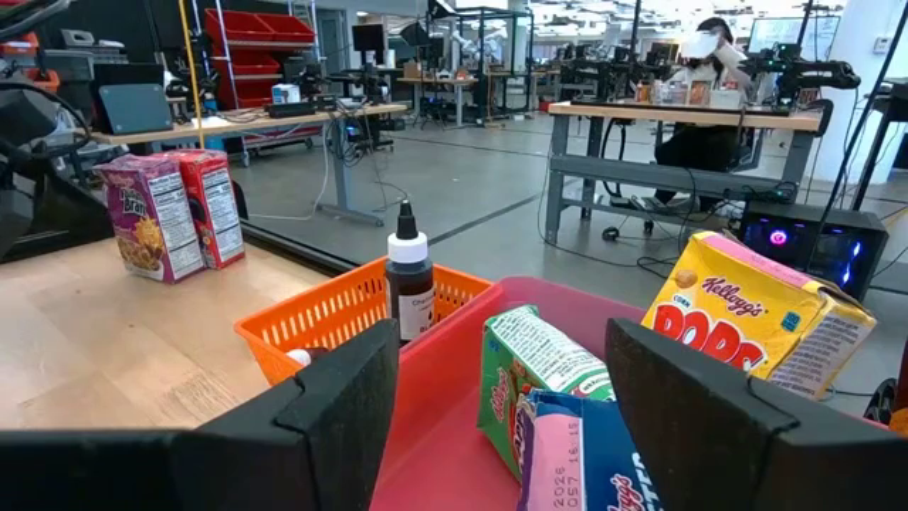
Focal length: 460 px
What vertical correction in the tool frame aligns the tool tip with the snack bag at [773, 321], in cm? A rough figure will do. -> The gripper's vertical error to the snack bag at [773, 321], expressed in its own frame, is 4 centimeters down.
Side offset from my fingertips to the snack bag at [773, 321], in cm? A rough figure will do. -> Estimate: 12 centimeters right.
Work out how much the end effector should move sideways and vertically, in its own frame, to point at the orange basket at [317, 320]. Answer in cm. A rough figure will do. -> It's 11 centimeters left and 10 centimeters down in the gripper's frame.
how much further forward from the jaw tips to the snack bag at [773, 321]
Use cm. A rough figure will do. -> Estimated 8 centimeters.
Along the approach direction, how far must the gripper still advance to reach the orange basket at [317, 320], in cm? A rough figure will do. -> About 20 centimeters along the axis.
